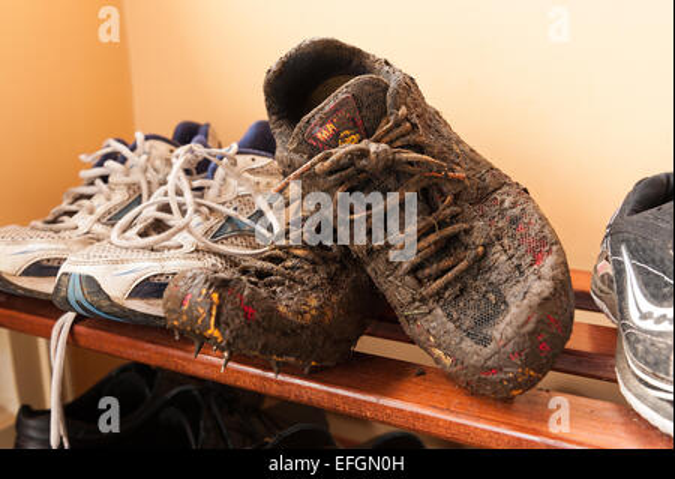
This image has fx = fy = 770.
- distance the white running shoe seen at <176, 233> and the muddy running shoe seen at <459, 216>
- 19.5 cm
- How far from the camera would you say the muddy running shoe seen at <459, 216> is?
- 46.1 cm
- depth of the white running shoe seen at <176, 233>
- 52.8 cm
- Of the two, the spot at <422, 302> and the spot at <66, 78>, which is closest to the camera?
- the spot at <422, 302>
